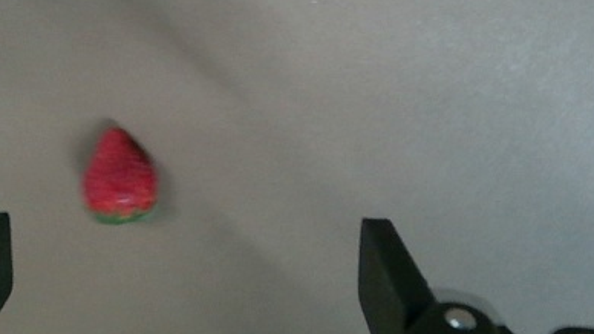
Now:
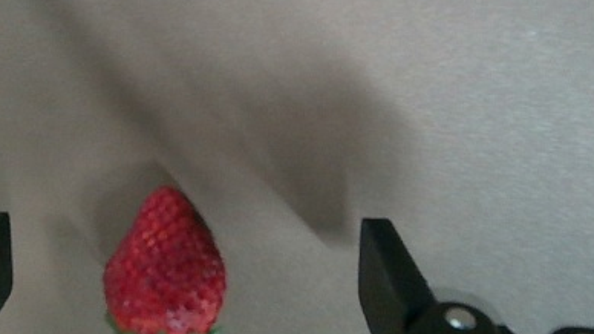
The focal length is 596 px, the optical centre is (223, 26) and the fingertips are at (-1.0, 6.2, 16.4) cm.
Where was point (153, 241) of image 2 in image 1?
[106, 156]
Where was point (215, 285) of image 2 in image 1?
[148, 179]
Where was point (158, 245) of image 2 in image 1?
[108, 158]
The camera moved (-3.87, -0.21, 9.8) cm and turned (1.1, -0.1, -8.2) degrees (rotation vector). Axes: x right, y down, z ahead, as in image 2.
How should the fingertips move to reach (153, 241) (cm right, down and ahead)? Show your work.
Match in image 1: (106, 156)
Lens distortion: small
Without the rotation = (106, 156) rotated by (-1.1, 0.1, 8.2) degrees = (88, 150)
Disparity in y = 150 - 241 = -91 px
Pixels from centre = 150 - 26 = 124 px
Depth = (focal length * move down - pixels from centre * move ahead) / disparity = (596 * (-0.21) - 124 * 9.8) / (-91) = (-125.16 - 1215.2) / (-91) = -1340.36 / (-91) = 14.7 cm
Right of the camera = (x - centre x) * depth / focal length = (153 - 223) * 14.7 / 596 = -1.7 cm
Down from the camera = (y - centre y) * depth / focal length = (241 - 26) * 14.7 / 596 = 5.3 cm
From the fingertips = (right, down, depth) - fingertips = (-1.7, 5.3, 14.7) - (-1.0, 6.2, 16.4) = (-0.7, -0.9, -1.7) cm
Would the fingertips close on that exact spot? maybe
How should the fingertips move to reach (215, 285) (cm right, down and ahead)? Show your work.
Match in image 1: (148, 179)
Lens distortion: small
Without the rotation = (148, 179) rotated by (-1.1, 0.1, 8.2) degrees = (127, 179)
Disparity in y = 179 - 285 = -106 px
Pixels from centre = 179 - 26 = 153 px
Depth = (focal length * move down - pixels from centre * move ahead) / disparity = (596 * (-0.21) - 153 * 9.8) / (-106) = (-125.16 - 1499.4) / (-106) = -1624.56 / (-106) = 15.3 cm
Right of the camera = (x - centre x) * depth / focal length = (215 - 223) * 15.3 / 596 = -0.2 cm
Down from the camera = (y - centre y) * depth / focal length = (285 - 26) * 15.3 / 596 = 6.6 cm
From the fingertips = (right, down, depth) - fingertips = (-0.2, 6.6, 15.3) - (-1.0, 6.2, 16.4) = (0.8, 0.4, -1.1) cm
Would the fingertips close on that exact spot? yes
